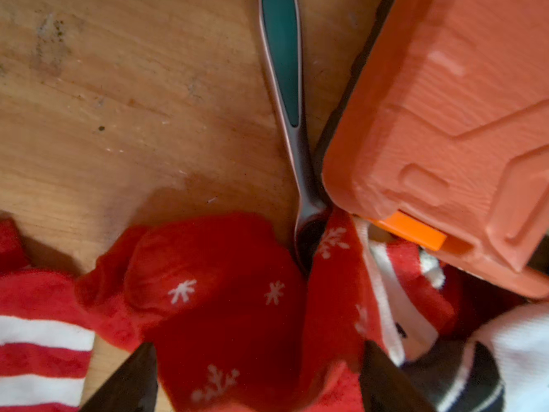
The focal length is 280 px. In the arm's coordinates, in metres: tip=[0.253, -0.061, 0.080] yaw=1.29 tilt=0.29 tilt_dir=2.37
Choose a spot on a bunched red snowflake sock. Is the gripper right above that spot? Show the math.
Bunched red snowflake sock: at (219, 301)
Spot straight below the gripper: (250, 326)
Offset right in the image: about -0.012 m
Offset up in the image: about 0.007 m
Image right, in the arm's axes = (cos(yaw), sin(yaw)) = (cos(1.29), sin(1.29)) = (0.277, 0.961)
Image up, in the arm's axes = (-sin(yaw), cos(yaw)) = (-0.961, 0.277)
Move = offset right * image right + offset up * image up = -0.012 * (0.277, 0.961) + 0.007 * (-0.961, 0.277) = (-0.010, -0.010) m
New position = tip + move = (0.253, -0.061) + (-0.010, -0.010) = (0.243, -0.071) m
Length of the move = sqrt((-0.010)^2 + (-0.010)^2) = 0.014 m
Lined up (within 0.02 m)? 0.014 < 0.02, so yes
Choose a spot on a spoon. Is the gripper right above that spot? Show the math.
Spoon: at (280, 41)
Spot straight below the gripper: (250, 326)
Offset right in the image: about 0.018 m
Offset up in the image: about 0.106 m
Image right, in the arm's axes = (cos(yaw), sin(yaw)) = (cos(1.29), sin(1.29)) = (0.277, 0.961)
Image up, in the arm's axes = (-sin(yaw), cos(yaw)) = (-0.961, 0.277)
Move = offset right * image right + offset up * image up = 0.018 * (0.277, 0.961) + 0.106 * (-0.961, 0.277) = (-0.097, 0.047) m
New position = tip + move = (0.253, -0.061) + (-0.097, 0.047) = (0.156, -0.014) m
Length of the move = sqrt((-0.097)^2 + 0.047^2) = 0.108 m
Lined up (within 0.02 m)? 0.108 >= 0.02, so no
